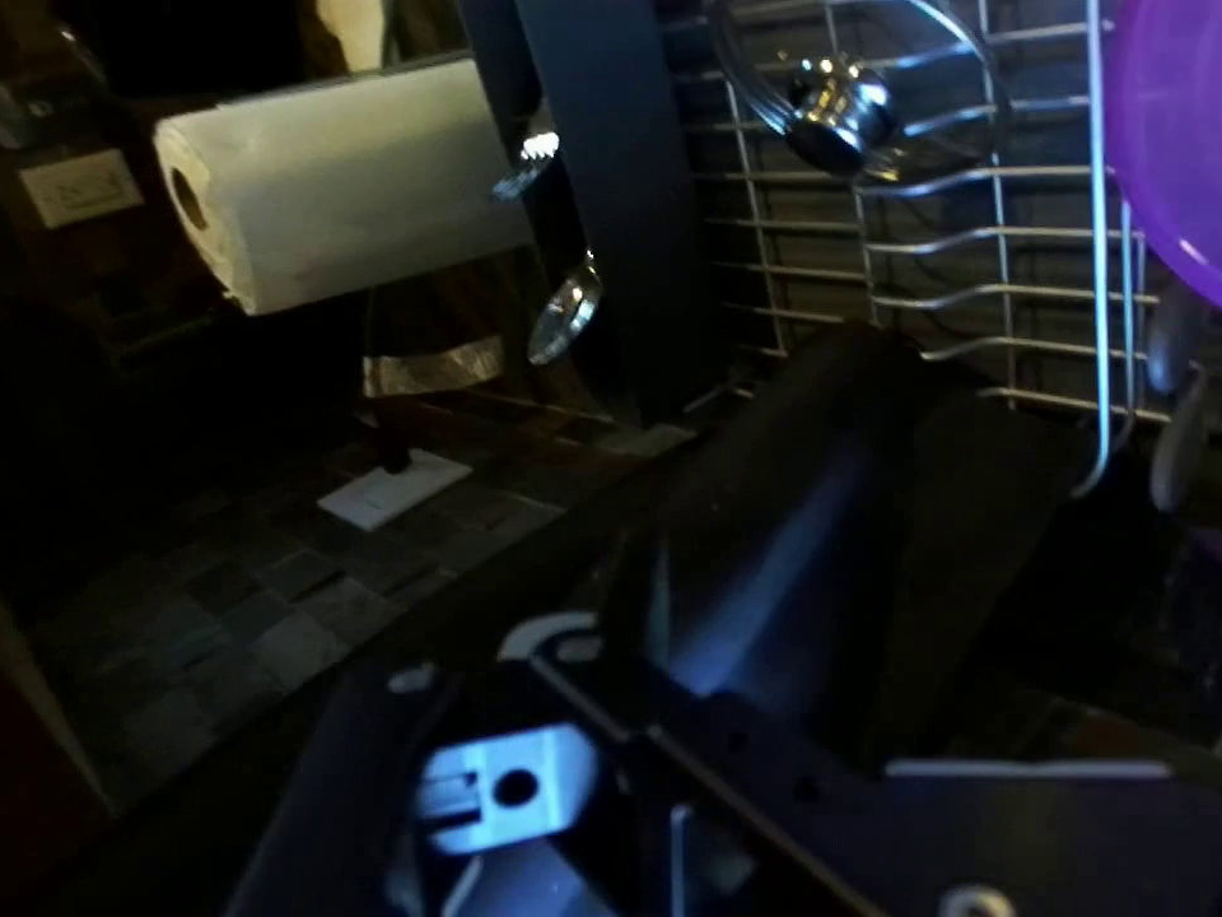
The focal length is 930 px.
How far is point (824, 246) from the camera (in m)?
0.56
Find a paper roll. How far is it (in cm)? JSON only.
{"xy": [331, 176], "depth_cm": 62.4}
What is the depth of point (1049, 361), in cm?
48.6
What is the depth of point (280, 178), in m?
0.60
